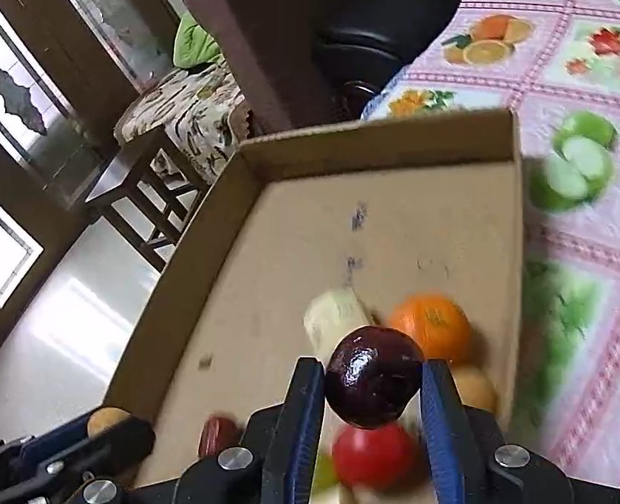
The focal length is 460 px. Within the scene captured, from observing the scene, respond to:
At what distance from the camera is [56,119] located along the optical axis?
99.60 inches

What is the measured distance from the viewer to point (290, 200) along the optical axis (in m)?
0.327

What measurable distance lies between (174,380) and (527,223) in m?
0.230

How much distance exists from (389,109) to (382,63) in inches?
36.30

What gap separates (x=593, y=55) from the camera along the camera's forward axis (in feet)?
0.906

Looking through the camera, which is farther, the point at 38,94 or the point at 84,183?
the point at 84,183

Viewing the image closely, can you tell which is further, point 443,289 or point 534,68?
point 534,68

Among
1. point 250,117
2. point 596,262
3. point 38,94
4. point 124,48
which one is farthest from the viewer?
point 124,48

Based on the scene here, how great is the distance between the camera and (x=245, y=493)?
0.239 ft

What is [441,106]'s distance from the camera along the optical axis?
0.324 m

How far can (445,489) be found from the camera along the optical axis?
72 mm

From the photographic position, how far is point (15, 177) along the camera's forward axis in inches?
95.13

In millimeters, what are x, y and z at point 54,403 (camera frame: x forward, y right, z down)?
(1838, -1239, 705)

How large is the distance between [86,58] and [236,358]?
9.899ft

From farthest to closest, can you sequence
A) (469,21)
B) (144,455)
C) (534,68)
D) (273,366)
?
(469,21), (534,68), (273,366), (144,455)

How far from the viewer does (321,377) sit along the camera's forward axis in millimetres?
110

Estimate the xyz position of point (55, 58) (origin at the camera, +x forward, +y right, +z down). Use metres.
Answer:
(2.391, -1.660, -1.208)

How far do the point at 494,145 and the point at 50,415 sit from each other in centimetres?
221.5

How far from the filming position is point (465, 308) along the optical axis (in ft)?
0.686

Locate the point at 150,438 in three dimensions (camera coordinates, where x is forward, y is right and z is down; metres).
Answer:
(0.172, -0.069, 0.077)

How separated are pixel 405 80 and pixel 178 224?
5.825 feet

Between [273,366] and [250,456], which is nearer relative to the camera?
[250,456]

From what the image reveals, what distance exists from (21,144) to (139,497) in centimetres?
301.9
